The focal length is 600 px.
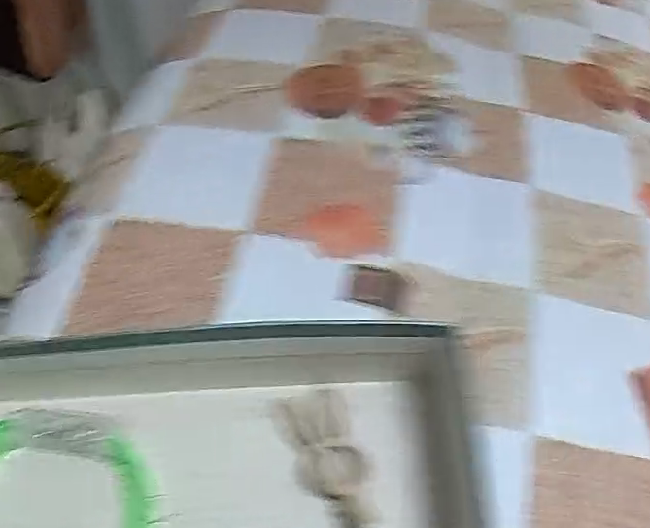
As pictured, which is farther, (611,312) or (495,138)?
(495,138)

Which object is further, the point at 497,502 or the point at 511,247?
the point at 511,247

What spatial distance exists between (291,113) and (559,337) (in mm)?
173

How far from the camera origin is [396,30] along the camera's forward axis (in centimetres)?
37.4

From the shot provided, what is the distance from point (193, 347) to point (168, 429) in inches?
1.31

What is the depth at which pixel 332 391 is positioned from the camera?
8.29 inches

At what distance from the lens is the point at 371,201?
10.80 inches

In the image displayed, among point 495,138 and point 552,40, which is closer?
point 495,138

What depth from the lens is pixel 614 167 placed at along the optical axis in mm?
305

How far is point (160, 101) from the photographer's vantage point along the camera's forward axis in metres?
0.320

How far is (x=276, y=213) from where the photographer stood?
26.7cm

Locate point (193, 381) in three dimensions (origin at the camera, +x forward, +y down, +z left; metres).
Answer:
(0.205, 0.041, 0.046)

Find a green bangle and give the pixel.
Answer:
[49, 521]

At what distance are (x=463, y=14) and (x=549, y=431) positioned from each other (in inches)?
12.08

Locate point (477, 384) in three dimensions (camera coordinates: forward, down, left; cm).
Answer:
(22.1, 4.4, -5.9)

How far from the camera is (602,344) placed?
0.769 ft

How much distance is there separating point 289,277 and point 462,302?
0.072 meters

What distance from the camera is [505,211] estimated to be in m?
0.277
